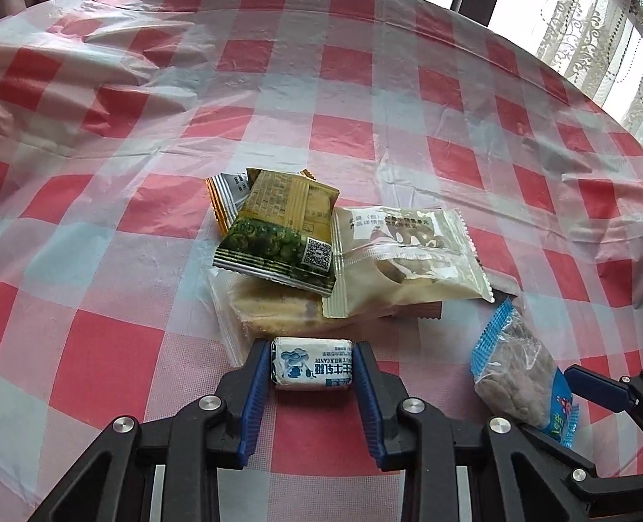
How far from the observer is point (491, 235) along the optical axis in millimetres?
214

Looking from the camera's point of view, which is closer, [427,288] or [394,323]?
[427,288]

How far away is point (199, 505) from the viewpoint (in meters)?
0.04

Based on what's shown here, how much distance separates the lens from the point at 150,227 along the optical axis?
15.7cm

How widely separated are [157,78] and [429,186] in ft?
0.97

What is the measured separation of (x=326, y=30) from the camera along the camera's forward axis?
0.28m

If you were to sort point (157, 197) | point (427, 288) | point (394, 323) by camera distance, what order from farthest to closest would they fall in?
point (157, 197) → point (394, 323) → point (427, 288)

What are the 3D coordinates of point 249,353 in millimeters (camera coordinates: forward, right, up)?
(108, -28, -36)

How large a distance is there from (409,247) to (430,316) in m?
0.04

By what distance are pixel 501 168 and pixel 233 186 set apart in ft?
0.89

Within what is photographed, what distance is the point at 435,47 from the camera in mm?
287

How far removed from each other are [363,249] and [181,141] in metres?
0.18

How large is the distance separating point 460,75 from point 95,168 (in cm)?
40.7

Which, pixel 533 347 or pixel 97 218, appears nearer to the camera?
pixel 533 347

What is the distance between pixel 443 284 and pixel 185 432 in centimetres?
11.6

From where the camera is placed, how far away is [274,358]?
0.371 ft

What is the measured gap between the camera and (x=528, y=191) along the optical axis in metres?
0.26

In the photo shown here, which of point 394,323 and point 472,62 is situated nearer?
point 394,323

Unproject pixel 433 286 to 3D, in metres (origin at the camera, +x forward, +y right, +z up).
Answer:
(0.126, 0.050, -0.011)

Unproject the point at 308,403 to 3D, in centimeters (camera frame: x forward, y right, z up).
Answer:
(11.8, -0.5, -6.1)

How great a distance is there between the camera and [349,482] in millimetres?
99

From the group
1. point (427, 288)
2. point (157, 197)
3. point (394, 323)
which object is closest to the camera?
point (427, 288)

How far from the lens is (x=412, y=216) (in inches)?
6.00
